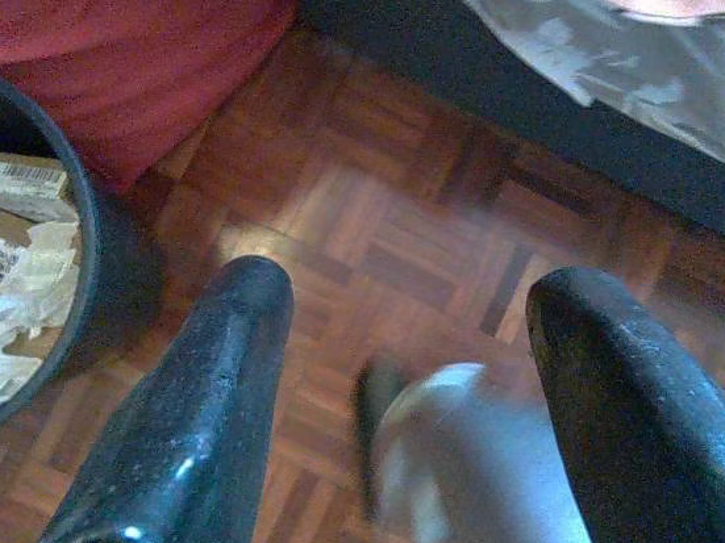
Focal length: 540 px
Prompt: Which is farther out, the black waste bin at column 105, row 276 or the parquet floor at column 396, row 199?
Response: The parquet floor

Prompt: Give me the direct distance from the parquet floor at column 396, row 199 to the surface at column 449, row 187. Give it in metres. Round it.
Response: Around 0.07 metres

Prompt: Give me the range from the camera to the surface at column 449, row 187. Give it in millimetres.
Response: Around 685 millimetres

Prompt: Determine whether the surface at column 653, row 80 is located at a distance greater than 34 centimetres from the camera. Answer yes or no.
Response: Yes

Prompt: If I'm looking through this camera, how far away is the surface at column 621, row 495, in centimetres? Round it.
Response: Around 7 centimetres

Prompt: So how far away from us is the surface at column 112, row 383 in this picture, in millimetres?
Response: Around 652 millimetres

